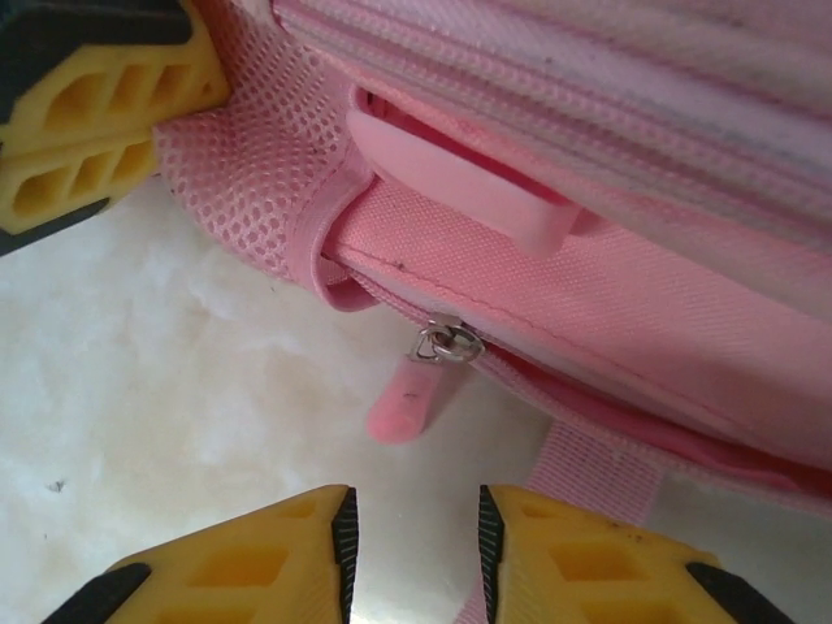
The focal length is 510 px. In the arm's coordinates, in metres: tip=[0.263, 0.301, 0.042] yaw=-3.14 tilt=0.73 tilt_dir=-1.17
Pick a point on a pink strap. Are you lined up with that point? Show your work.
Pink strap: pixel (579, 471)
Where the gripper would land if lowered vertically: (463, 490)
Error right in the picture ≈ 0.027 m
Error up in the picture ≈ 0.005 m
Picture right, in the arm's axes = (cos(yaw), sin(yaw)) = (cos(-3.14), sin(-3.14)) = (-1.000, -0.002)
Picture up, in the arm's axes = (-sin(yaw), cos(yaw)) = (0.002, -1.000)
Move = error right × picture right + error up × picture up = 0.027 × (-1.000, -0.002) + 0.005 × (0.002, -1.000) = (-0.027, -0.005) m
Target = tip + move = (0.263, 0.301) + (-0.027, -0.005) = (0.236, 0.296) m
Distance to move = √((-0.027)² + (-0.005)²) = 0.027 m
Lined up (within 0.02 m)? 0.027 ≥ 0.02, so no
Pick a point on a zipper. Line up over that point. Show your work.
Zipper: pixel (446, 343)
Where the gripper would land if lowered vertically: (463, 490)
Error right in the picture ≈ 0.002 m
Error up in the picture ≈ 0.032 m
Picture right, in the arm's axes = (cos(yaw), sin(yaw)) = (cos(-3.14), sin(-3.14)) = (-1.000, -0.002)
Picture up, in the arm's axes = (-sin(yaw), cos(yaw)) = (0.002, -1.000)
Move = error right × picture right + error up × picture up = 0.002 × (-1.000, -0.002) + 0.032 × (0.002, -1.000) = (-0.002, -0.032) m
Target = tip + move = (0.263, 0.301) + (-0.002, -0.032) = (0.261, 0.269) m
Distance to move = √((-0.002)² + (-0.032)²) = 0.032 m
Lined up already (within 0.02 m)? 0.032 ≥ 0.02, so no
